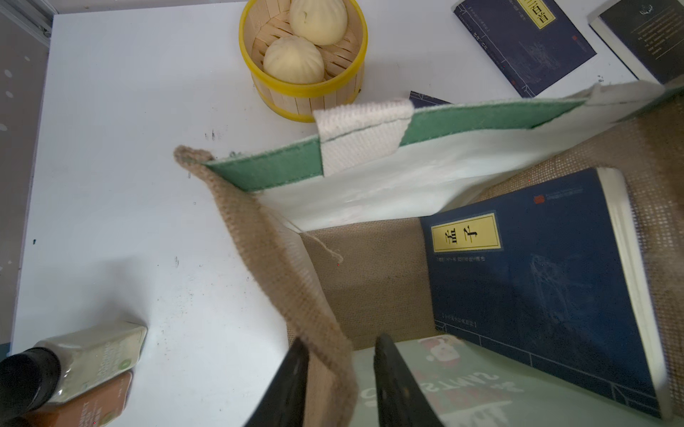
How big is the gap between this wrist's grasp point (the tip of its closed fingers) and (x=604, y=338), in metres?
0.168

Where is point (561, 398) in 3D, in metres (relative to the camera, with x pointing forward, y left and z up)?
(0.151, -0.140, -0.112)

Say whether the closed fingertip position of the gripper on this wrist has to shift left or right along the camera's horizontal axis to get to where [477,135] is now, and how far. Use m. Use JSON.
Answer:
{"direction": "right", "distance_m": 0.073}

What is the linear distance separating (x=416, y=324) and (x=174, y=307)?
29.8cm

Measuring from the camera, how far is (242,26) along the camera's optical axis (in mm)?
298

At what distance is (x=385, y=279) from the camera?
1.004ft

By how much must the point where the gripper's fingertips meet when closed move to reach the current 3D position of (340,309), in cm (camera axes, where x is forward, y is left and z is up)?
(20.1, 0.0, -6.6)

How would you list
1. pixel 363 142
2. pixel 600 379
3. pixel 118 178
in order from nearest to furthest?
pixel 363 142
pixel 600 379
pixel 118 178

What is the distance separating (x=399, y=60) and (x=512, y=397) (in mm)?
400

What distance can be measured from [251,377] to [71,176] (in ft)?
1.121

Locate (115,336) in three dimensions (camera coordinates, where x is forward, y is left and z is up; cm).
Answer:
(24.6, 23.1, -12.3)

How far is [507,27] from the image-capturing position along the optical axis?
38.4 cm

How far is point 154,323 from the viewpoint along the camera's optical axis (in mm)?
288

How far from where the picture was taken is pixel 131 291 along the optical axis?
0.965 ft

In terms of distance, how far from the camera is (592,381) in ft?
0.493

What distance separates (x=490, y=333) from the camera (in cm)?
22.5

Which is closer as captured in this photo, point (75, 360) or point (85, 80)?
point (75, 360)

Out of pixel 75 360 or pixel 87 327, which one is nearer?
pixel 75 360

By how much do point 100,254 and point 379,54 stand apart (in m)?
0.465

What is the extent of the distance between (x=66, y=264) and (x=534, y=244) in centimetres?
50.4

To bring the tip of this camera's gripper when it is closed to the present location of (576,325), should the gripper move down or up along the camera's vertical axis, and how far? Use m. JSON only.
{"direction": "down", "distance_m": 0.022}

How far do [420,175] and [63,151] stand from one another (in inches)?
18.23

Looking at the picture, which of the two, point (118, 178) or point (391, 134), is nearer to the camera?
point (391, 134)

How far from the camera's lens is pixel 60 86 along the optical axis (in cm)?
34.4

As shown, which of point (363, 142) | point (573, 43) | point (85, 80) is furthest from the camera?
point (573, 43)

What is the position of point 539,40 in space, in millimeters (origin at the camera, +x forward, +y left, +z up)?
(380, -316, 251)

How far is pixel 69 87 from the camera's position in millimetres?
344
